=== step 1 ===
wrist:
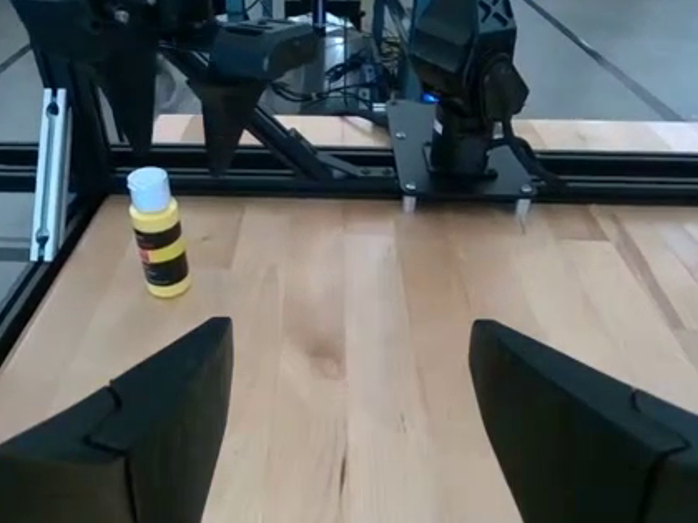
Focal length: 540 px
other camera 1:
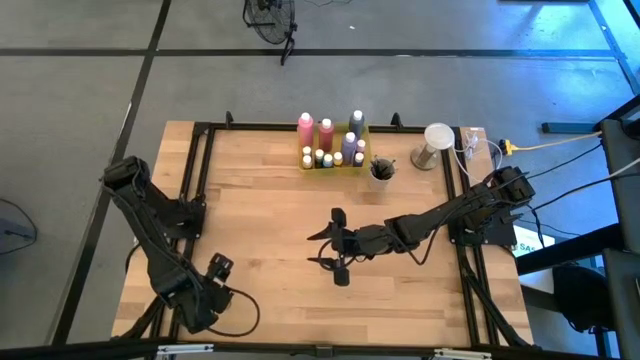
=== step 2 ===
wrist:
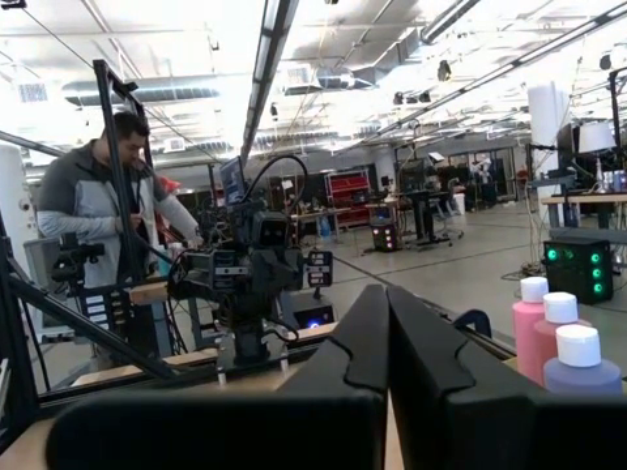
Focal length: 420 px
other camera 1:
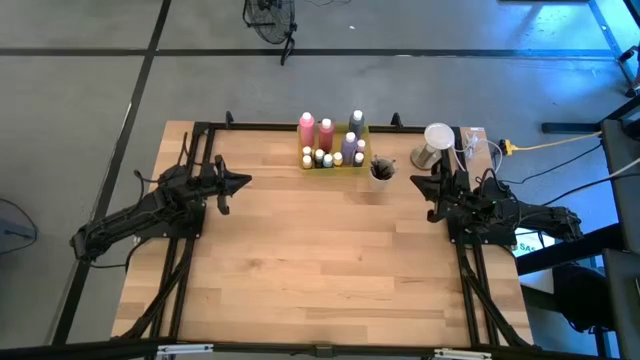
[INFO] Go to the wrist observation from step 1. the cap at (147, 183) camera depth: 35 centimeters
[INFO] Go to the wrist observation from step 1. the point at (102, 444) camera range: 6 centimeters
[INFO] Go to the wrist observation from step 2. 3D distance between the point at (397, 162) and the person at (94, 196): 477 centimeters
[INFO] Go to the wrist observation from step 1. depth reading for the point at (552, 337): 40 centimeters
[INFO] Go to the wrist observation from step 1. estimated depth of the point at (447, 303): 42 centimeters
